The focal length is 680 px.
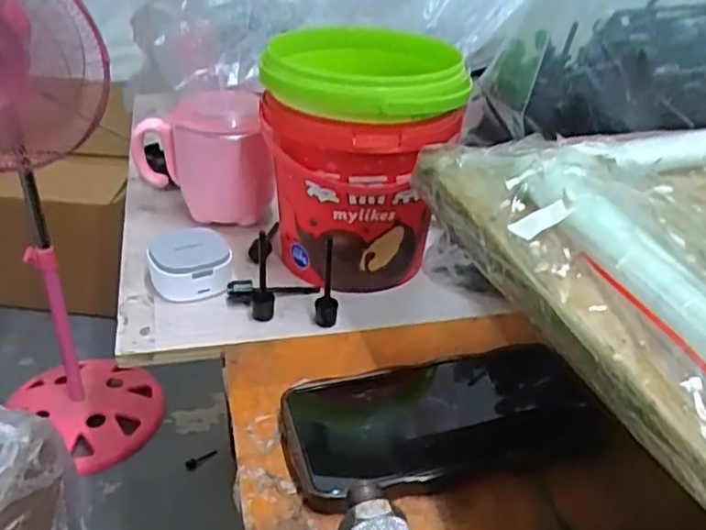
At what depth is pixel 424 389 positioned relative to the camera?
1.761 ft

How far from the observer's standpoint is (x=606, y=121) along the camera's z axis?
1.300ft

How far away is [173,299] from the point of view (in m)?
0.46

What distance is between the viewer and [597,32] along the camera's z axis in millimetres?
482

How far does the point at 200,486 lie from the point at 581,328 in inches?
43.27

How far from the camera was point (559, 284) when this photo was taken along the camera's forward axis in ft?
0.81

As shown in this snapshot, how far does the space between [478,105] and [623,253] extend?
12.00 inches

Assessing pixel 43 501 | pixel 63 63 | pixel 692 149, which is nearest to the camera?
pixel 692 149

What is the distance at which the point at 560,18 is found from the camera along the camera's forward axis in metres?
0.46

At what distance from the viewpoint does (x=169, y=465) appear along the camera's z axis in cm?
123.5

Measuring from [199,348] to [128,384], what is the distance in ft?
3.28

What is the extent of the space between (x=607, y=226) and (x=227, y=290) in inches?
10.80

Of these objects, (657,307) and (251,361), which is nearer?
(657,307)

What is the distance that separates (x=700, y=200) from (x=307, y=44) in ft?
0.89

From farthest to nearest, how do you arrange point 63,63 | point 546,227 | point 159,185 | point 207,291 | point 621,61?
point 63,63 → point 159,185 → point 207,291 → point 621,61 → point 546,227

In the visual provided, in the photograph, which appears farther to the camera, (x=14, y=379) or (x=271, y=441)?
(x=14, y=379)

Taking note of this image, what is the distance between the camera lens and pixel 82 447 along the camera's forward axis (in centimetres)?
123.7

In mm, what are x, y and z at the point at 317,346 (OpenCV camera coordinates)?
(-22, 50, 418)

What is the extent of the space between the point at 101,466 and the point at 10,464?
621 millimetres

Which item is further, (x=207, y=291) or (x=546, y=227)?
(x=207, y=291)

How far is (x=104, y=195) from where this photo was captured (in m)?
1.41

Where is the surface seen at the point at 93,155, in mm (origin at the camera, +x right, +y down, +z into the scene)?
(-614, -259, 1601)

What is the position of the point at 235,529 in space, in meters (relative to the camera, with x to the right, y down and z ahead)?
(-0.197, 0.441, 1.131)
